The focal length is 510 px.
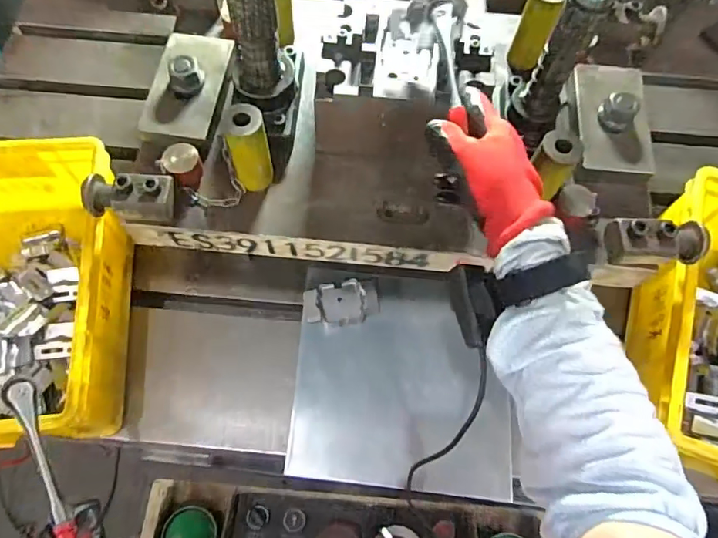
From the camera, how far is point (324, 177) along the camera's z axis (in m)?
0.577

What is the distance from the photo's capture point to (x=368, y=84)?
51.8cm

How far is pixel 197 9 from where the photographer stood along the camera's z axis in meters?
0.668

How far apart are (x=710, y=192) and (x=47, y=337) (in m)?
0.808

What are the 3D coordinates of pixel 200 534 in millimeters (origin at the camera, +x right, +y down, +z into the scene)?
(-206, 347, 629)

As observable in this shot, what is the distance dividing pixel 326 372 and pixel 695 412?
0.410 meters

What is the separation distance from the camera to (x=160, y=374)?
61.4 centimetres

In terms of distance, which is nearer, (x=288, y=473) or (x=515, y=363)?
(x=515, y=363)

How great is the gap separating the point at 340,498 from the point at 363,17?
59.9cm

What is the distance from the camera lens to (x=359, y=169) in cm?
58.5

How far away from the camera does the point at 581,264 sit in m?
0.376

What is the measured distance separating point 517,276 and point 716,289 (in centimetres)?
48.2

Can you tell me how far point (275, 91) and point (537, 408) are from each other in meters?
0.433

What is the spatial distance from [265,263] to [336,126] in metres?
0.215

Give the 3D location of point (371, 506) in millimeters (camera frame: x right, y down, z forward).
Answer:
(17, 335, 689)

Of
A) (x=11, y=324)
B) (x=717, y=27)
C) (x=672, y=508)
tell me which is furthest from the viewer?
(x=717, y=27)

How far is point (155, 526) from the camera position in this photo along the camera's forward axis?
63.8 cm

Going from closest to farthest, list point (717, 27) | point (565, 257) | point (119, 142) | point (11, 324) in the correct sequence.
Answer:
point (565, 257), point (11, 324), point (119, 142), point (717, 27)

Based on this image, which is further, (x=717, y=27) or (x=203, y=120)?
(x=717, y=27)

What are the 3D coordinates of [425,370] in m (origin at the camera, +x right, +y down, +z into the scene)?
(0.082, 0.128, 0.627)

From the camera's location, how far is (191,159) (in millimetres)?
551

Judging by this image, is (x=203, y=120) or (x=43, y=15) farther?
(x=43, y=15)

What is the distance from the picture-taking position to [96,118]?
79.1cm
